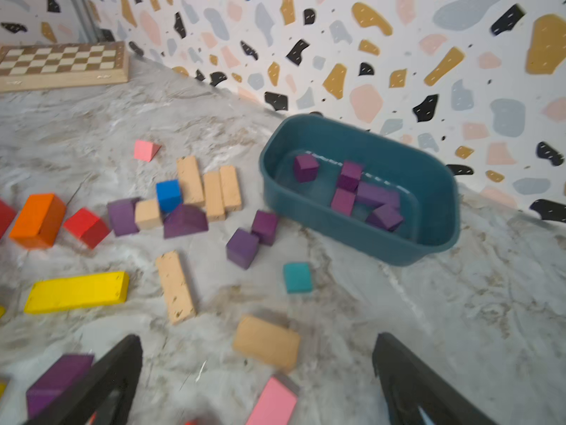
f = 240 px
Of the spot at x=367, y=275 and the spot at x=71, y=106, which sits deeper in the scene?
The spot at x=71, y=106.

Of the spot at x=537, y=261 and the spot at x=375, y=384, which sits deeper in the scene?
The spot at x=537, y=261.

Of the spot at x=122, y=396 and the spot at x=215, y=284, which sits deeper in the scene?
The spot at x=215, y=284.

